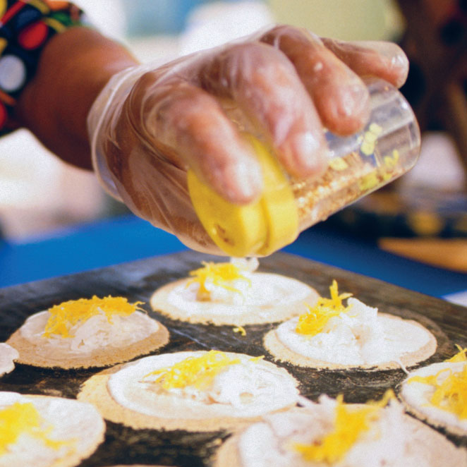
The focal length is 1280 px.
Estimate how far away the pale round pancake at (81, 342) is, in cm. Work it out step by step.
Edges: (7, 339), (169, 341)
Actual size: about 6.4 cm
Size in the image = sqrt((169 - 7)^2 + (341 - 339)^2) = 162 px
Depth = focal length * actual size / size in the image = 1280 * 6.4 / 162 = 50.6 cm
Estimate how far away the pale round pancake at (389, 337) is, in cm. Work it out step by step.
Edges: (263, 341), (437, 341)
Actual size: about 6.8 cm
Size in the image = 437 - 263 = 174 px
Depth = focal length * actual size / size in the image = 1280 * 6.8 / 174 = 50.0 cm
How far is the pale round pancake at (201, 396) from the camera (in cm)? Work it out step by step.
Edges: (79, 391), (299, 391)
Actual size: about 8.0 cm
Size in the image = 299 - 79 = 220 px
Depth = focal length * actual size / size in the image = 1280 * 8.0 / 220 = 46.5 cm
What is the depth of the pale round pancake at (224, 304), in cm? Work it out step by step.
Edges: (152, 308), (317, 294)
Actual size: about 7.2 cm
Size in the image = sqrt((317 - 152)^2 + (308 - 294)^2) = 166 px
Depth = focal length * actual size / size in the image = 1280 * 7.2 / 166 = 55.5 cm
